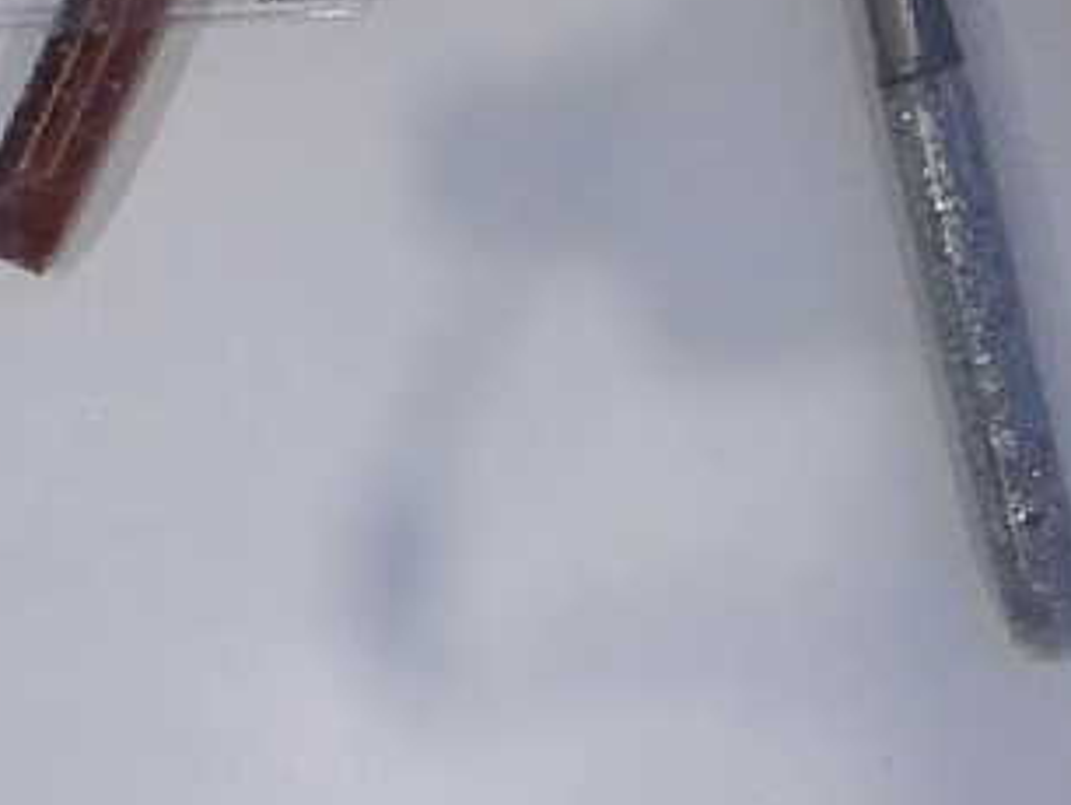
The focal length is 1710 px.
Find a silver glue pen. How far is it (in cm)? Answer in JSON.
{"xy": [964, 250], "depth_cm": 27.4}
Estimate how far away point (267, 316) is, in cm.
28.8
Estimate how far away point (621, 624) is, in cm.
29.5
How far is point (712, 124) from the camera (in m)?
0.281
